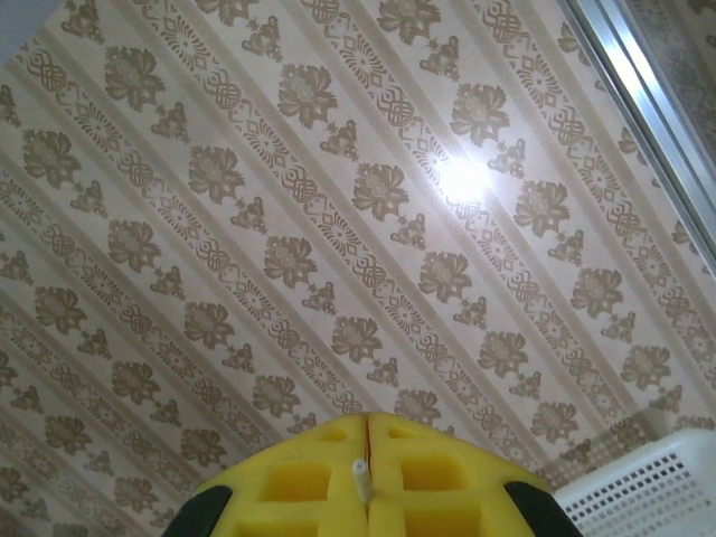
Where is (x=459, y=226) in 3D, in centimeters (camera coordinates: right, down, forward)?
(11.8, -5.0, 52.8)

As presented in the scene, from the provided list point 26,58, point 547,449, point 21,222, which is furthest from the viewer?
point 547,449

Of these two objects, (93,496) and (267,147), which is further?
(93,496)

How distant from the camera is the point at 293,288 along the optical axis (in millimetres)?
553

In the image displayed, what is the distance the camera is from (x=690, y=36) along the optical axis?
37.9 cm

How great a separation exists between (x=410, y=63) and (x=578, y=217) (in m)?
0.27

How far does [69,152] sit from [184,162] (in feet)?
0.44

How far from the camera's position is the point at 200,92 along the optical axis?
0.49 metres

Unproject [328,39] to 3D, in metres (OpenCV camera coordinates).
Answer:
(-0.036, -0.247, 0.469)

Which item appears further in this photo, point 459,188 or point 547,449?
point 547,449

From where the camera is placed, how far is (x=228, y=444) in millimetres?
623

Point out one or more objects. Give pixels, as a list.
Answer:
- thin white cable (360,477)

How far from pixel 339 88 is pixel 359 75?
26mm

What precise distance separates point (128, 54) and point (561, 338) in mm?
620

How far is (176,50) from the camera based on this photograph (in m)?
0.47

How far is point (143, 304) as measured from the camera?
0.56 m

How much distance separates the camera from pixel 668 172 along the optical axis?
0.49 metres

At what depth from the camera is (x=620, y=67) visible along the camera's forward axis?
17.50 inches
